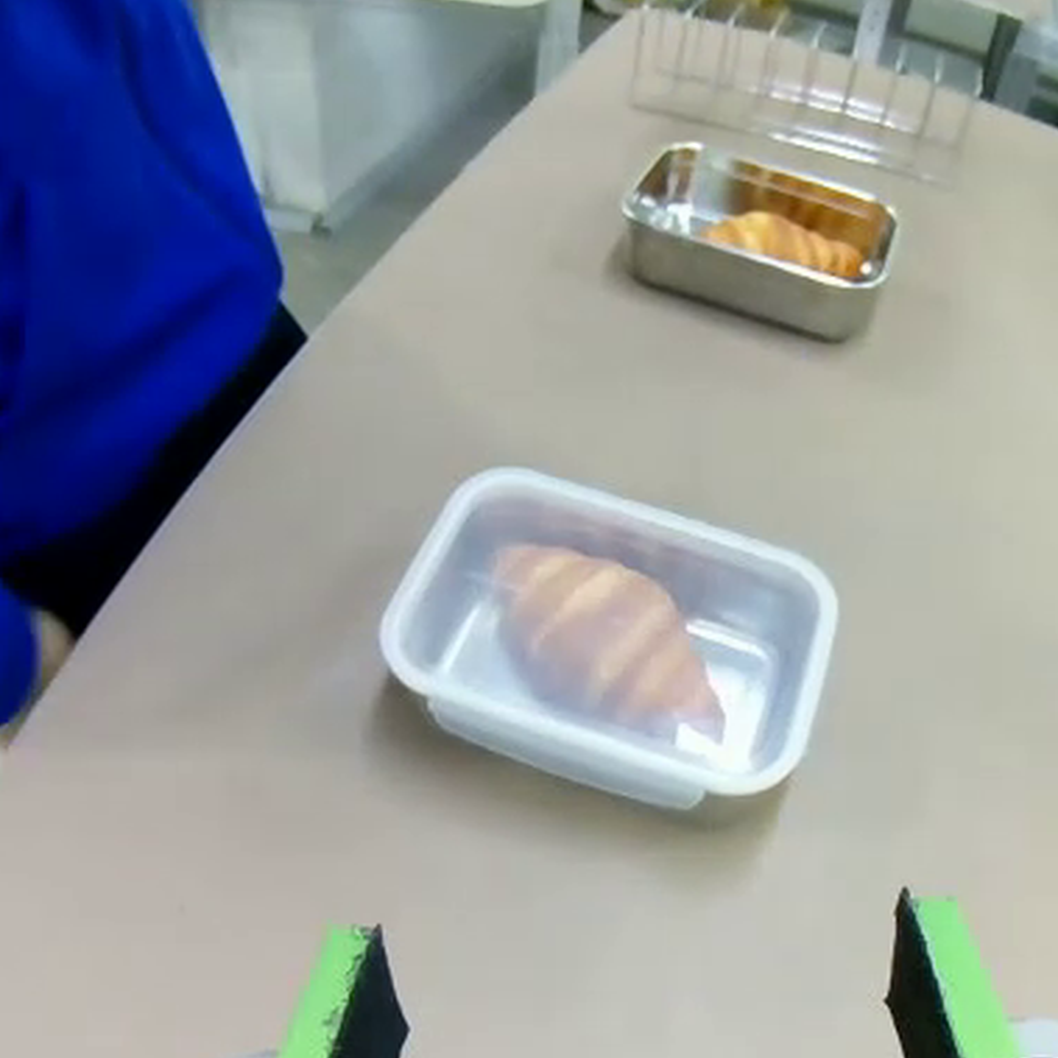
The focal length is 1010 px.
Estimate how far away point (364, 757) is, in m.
0.463
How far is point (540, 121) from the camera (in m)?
0.803
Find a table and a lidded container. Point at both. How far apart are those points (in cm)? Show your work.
Table: pixel (1042, 690), depth ≈ 52.4 cm
Lidded container: pixel (609, 635), depth ≈ 47.2 cm
Gap in the image plane ≈ 23.8 cm
Depth gap = 52.4 − 47.2 = 5.2 cm
Straight-line distance = √(gap in the image plane² + depth gap²) = √(23.8² + 5.2²) = 24.4 cm
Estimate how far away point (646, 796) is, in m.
0.459
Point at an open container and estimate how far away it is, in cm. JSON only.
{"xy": [757, 235], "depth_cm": 66.0}
